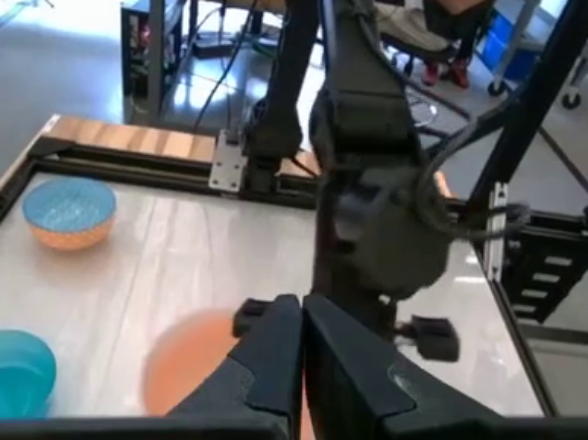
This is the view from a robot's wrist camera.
Q: Which is closer to the camera if you compare the spot at x=450, y=204 and the spot at x=423, y=38? Use a full sentence.
A: Out of the spot at x=450, y=204 and the spot at x=423, y=38, closest to the camera is the spot at x=450, y=204.
Q: the depth at the spot at x=537, y=67? Use a full sentence.
A: From the lens, the spot at x=537, y=67 is about 0.7 meters away.
Q: Need depth of the spot at x=180, y=94 from the camera. Use a full sentence.
A: The distance between the lens and the spot at x=180, y=94 is 2.9 meters.
